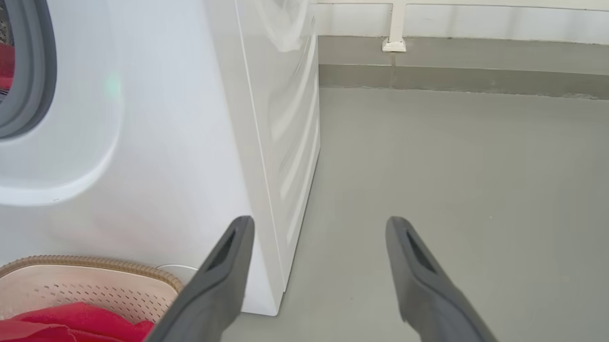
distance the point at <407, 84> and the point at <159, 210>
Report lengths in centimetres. About 89.7 cm
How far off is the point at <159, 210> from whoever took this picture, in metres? About 0.345 m
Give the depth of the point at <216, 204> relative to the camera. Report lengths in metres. About 0.322 m
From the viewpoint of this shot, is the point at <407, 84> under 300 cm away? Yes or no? Yes
